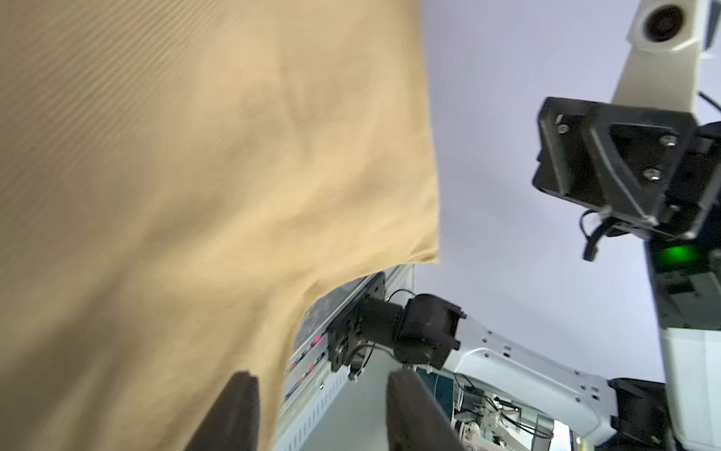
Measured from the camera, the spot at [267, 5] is 11 centimetres away.
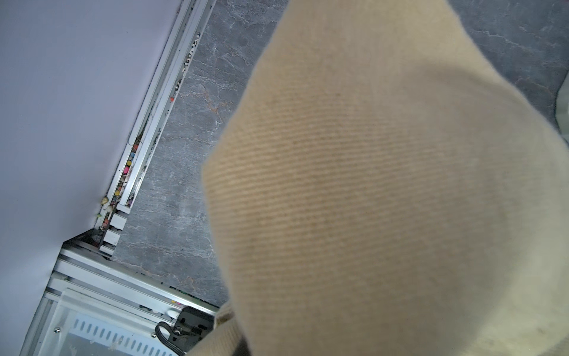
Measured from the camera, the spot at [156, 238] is 33 centimetres away.
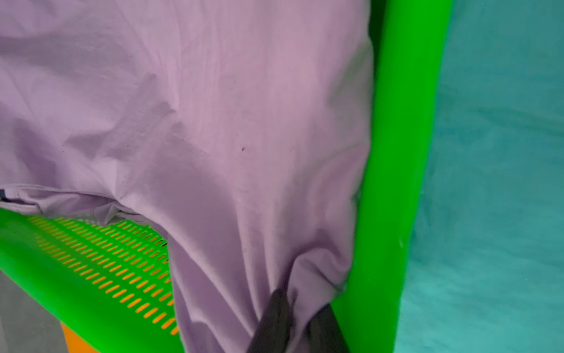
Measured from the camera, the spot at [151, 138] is 18 centimetres away.
